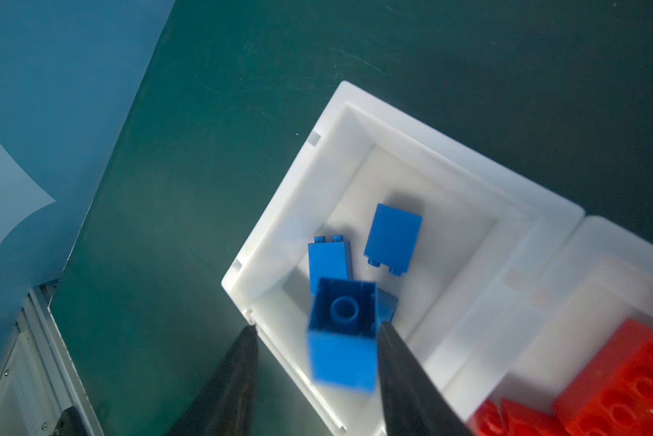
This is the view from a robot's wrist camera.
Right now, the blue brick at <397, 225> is 11.4 cm from the gripper tips.
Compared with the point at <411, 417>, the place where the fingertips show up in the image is higher.
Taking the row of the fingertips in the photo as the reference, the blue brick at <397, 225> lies above it.
